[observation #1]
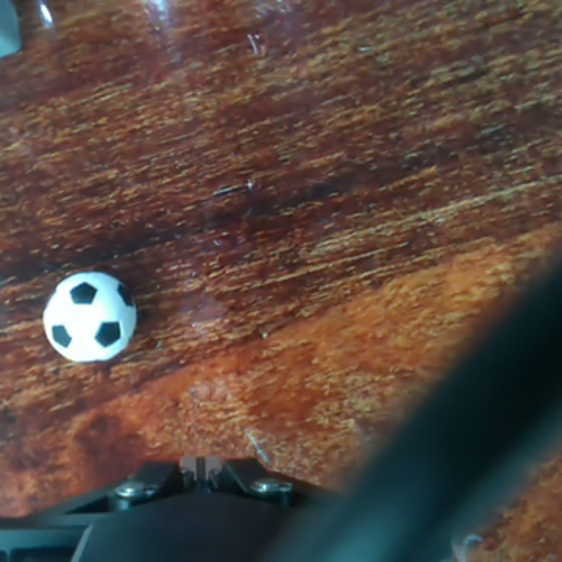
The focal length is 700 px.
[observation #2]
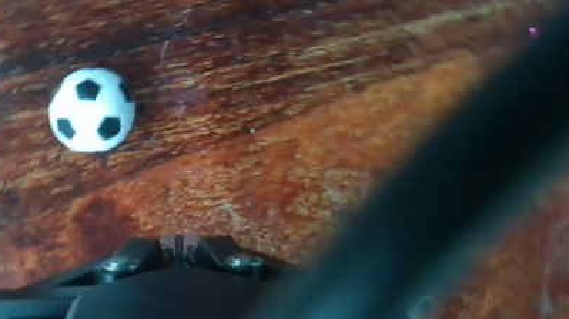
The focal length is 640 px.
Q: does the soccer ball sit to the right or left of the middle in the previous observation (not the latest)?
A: Left.
